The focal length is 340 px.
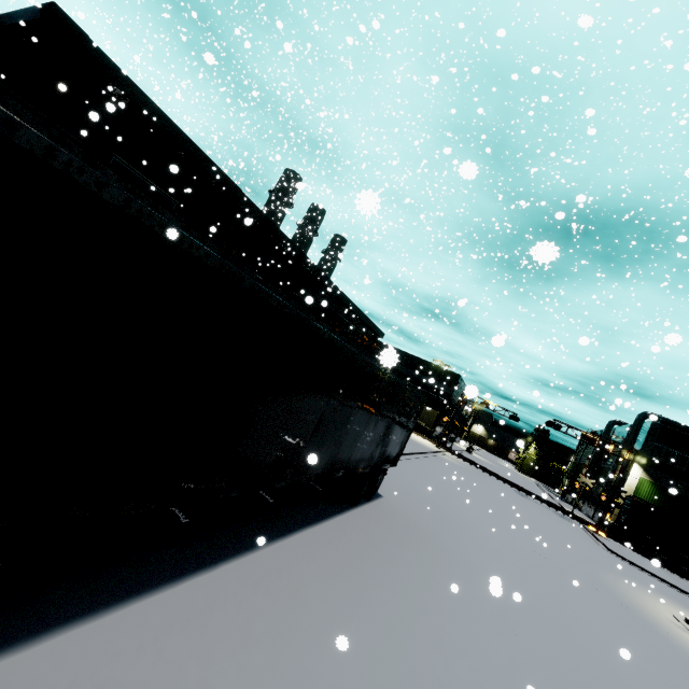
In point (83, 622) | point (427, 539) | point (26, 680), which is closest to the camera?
point (26, 680)

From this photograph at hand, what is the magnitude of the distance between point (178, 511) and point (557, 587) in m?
13.5

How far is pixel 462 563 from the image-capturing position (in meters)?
10.1

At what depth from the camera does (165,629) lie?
3.88 m

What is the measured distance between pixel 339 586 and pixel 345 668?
1.67m

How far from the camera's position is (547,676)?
21.7 ft

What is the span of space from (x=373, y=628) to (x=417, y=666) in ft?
2.58

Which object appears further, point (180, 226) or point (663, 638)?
point (663, 638)

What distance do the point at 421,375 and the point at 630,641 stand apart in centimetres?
4643

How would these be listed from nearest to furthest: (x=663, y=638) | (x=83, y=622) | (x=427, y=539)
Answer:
(x=83, y=622)
(x=427, y=539)
(x=663, y=638)

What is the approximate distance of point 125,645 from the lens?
350 centimetres

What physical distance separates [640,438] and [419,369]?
3012cm

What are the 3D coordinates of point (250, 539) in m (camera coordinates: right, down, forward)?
(-1.71, 3.55, 6.25)

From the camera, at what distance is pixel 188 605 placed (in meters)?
4.31

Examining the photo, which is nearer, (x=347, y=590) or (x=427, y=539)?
(x=347, y=590)

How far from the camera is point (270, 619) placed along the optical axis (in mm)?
4734

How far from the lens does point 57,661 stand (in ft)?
10.2

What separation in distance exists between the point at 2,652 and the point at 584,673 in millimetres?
10194

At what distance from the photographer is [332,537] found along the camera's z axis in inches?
308

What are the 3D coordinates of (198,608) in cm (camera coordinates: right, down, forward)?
(-183, 332, 433)

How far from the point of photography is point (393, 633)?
5652 millimetres

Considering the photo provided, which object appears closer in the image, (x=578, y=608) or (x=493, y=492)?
(x=578, y=608)

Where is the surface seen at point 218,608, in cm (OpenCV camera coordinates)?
(-164, 343, 448)
